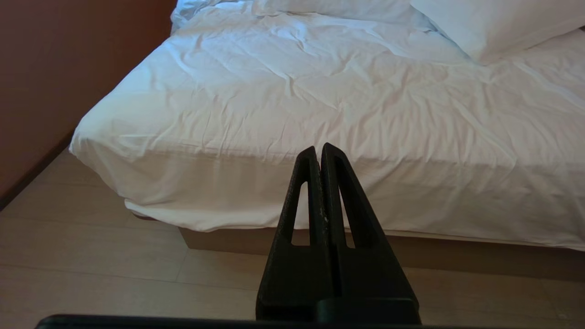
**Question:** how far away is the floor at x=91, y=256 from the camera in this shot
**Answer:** 1.122 m.

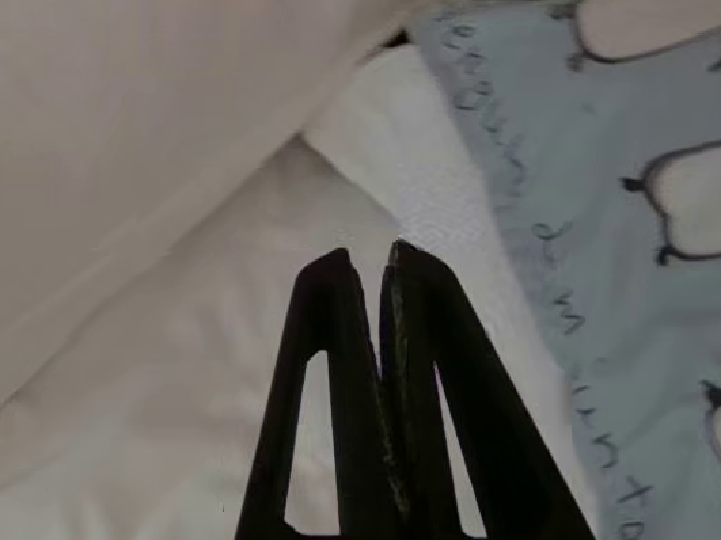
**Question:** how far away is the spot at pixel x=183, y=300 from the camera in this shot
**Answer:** 0.615 m.

